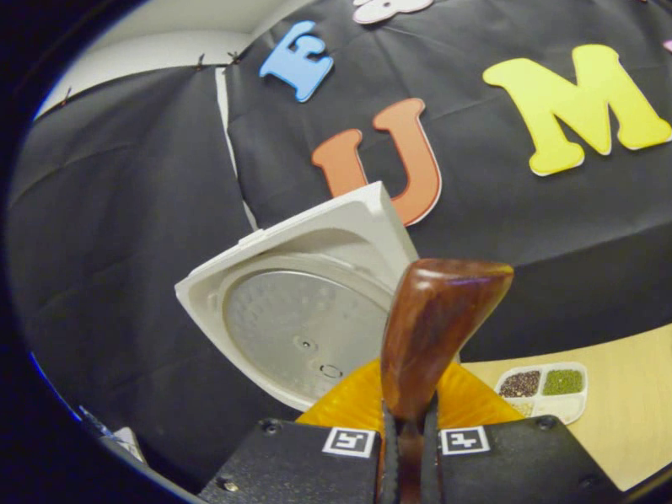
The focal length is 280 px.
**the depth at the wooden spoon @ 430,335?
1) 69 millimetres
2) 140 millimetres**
1

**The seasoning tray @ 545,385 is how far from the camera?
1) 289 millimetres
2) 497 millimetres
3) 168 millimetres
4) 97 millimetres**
1

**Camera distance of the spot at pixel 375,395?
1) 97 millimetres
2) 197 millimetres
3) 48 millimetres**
1

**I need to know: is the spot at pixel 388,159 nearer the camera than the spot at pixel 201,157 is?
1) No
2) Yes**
2

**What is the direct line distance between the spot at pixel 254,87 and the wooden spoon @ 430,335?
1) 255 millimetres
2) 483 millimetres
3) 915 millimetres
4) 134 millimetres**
3

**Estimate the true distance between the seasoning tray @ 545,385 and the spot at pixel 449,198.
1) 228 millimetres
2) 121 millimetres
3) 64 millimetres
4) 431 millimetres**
4

